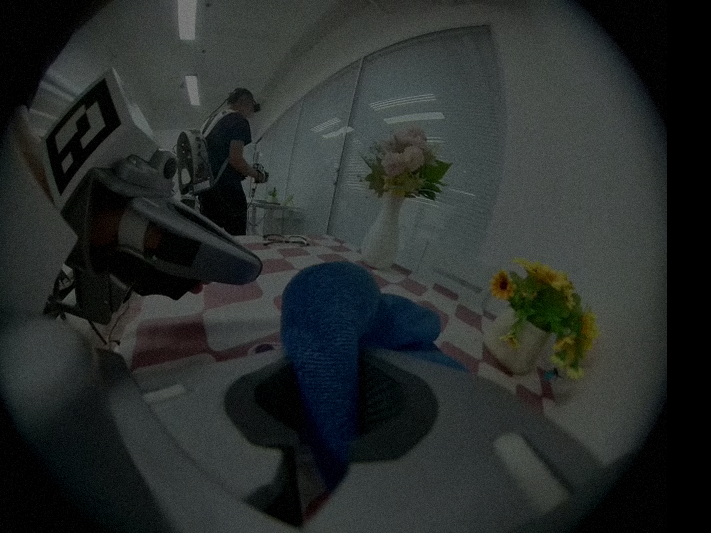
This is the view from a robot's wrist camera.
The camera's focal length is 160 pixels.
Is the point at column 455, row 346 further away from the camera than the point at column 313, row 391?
yes
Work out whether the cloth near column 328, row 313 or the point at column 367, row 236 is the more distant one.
point at column 367, row 236
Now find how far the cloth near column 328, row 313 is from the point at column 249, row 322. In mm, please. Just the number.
131
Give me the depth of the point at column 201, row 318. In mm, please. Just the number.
147
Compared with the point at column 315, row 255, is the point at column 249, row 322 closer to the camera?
yes
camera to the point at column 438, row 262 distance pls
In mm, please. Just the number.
658
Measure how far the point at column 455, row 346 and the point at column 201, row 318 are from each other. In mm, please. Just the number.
338
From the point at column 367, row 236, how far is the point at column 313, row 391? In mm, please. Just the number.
392
